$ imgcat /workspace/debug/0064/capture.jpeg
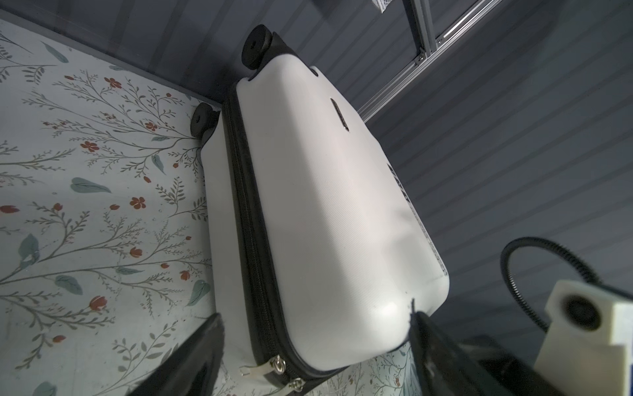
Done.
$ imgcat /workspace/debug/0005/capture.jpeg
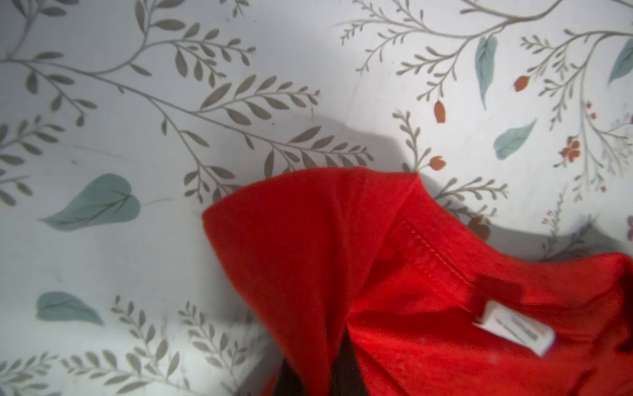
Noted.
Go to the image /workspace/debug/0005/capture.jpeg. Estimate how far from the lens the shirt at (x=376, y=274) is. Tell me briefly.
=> I'd say 4.1 inches.
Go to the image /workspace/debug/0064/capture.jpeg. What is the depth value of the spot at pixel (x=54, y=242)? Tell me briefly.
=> 7.9 inches or so.
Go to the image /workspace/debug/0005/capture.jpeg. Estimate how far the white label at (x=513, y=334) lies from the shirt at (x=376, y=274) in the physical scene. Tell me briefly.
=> Around 2.7 inches, point to point.
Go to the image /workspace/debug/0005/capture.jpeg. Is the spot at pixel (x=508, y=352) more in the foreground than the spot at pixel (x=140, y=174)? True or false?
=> false
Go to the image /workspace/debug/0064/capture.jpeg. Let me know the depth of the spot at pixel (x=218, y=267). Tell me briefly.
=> The spot at pixel (x=218, y=267) sits about 10.5 inches away.
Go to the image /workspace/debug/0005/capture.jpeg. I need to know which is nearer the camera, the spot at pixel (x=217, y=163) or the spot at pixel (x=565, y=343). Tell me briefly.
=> It looks like the spot at pixel (x=217, y=163) is nearer.
